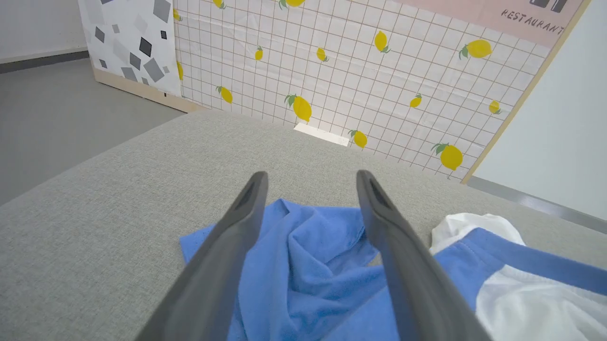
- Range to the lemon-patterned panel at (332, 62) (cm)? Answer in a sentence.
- The range from the camera to the lemon-patterned panel at (332, 62) is 82.6 centimeters.
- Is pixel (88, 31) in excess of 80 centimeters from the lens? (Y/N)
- Y
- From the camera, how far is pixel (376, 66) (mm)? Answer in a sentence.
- The estimated depth of pixel (376, 66) from the camera is 792 millimeters.
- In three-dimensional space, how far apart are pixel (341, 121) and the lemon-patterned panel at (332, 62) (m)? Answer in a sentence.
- distance from pixel (341, 121) to the lemon-patterned panel at (332, 62) is roughly 0.223 meters
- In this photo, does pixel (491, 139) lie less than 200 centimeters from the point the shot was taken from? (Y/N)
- Y
